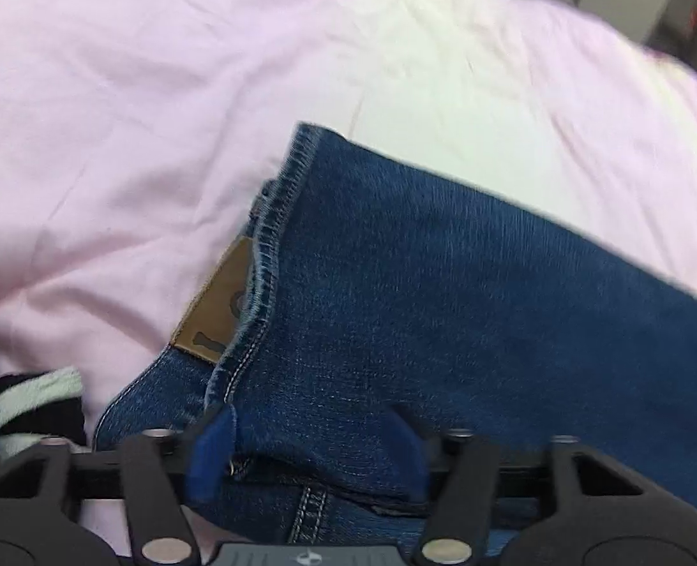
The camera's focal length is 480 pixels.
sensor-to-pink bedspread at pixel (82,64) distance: 0.236 meters
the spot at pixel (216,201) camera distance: 0.259 meters
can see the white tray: N
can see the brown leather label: Y
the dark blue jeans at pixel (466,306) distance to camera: 0.228 meters
